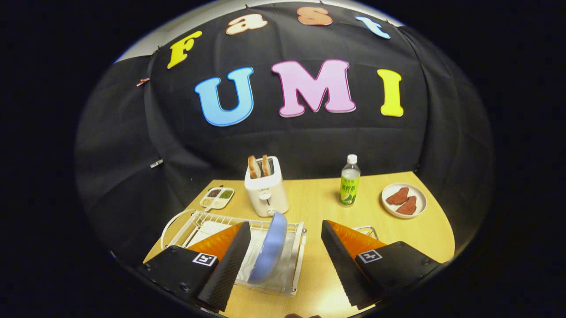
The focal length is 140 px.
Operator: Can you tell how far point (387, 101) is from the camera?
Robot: 508 mm
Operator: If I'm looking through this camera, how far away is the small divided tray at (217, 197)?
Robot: 590 mm
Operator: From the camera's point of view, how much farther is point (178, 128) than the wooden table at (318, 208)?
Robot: 184 mm
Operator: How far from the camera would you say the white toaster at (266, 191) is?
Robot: 414 mm
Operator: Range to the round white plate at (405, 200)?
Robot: 362 mm
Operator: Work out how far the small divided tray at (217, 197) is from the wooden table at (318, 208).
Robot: 439 mm
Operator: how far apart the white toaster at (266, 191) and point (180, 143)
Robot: 677 mm
